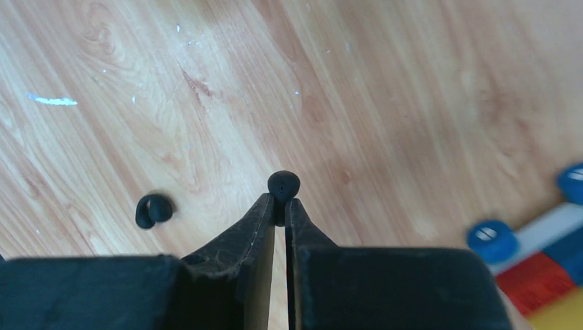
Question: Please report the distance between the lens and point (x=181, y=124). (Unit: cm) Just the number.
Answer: 20.3

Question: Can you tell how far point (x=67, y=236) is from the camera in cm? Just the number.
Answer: 22.8

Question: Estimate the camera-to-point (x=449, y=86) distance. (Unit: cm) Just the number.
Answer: 18.7

